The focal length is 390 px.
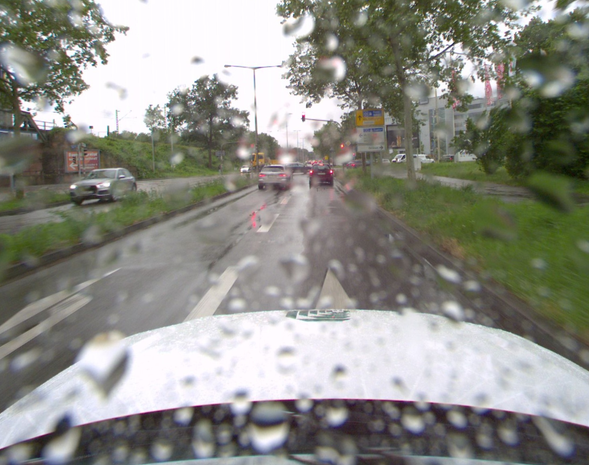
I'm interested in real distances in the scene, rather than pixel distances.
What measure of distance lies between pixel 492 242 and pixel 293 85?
24811mm

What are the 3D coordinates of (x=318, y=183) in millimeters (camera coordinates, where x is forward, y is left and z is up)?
(26728, -1679, 3383)

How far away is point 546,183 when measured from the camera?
1665 centimetres

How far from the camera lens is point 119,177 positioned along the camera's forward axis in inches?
781

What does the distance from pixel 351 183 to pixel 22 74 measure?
17.4m

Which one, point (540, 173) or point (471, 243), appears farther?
point (540, 173)

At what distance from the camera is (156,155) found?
65.5 m

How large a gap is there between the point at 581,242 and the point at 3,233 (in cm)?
941

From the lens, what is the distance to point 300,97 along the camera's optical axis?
2572 cm

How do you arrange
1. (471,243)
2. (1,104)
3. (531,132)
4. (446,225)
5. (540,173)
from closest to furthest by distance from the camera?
(471,243) < (446,225) < (531,132) < (540,173) < (1,104)

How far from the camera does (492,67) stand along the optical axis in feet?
45.9

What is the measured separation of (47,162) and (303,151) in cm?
3774

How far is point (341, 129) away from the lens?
29.9m

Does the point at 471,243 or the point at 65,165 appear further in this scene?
the point at 65,165

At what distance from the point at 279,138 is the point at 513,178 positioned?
1294 cm

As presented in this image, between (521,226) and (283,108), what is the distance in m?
22.3

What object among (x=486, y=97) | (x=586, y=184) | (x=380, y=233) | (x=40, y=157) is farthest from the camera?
(x=40, y=157)

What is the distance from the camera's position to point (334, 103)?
2557cm

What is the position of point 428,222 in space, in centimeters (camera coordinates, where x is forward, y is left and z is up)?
(751, -259, 21)

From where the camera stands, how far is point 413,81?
26203mm

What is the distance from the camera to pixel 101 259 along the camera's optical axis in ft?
26.7

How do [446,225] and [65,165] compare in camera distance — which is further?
[65,165]

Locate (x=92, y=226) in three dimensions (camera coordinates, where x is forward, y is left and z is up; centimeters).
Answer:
(785, 388, 15)
